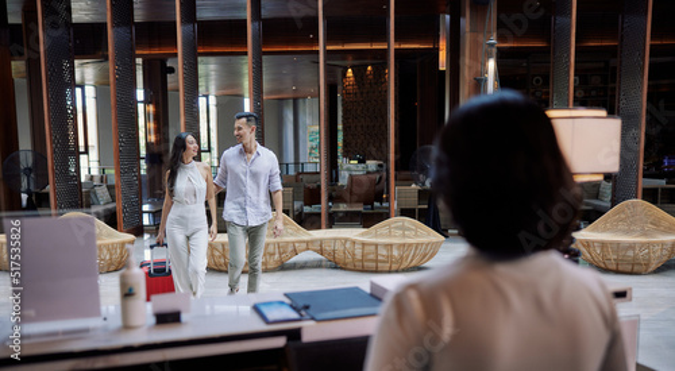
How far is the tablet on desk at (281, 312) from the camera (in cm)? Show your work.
Edge pixels: (252, 306), (303, 318)
Actual size ≈ 17.3 cm
Size in pixels = √((303 - 252)² + (318 - 306)²) = 52 px
Focal length ≈ 470 px
Depth = focal length × actual size / size in pixels = 470 × 17.3 / 52 = 156.4 cm
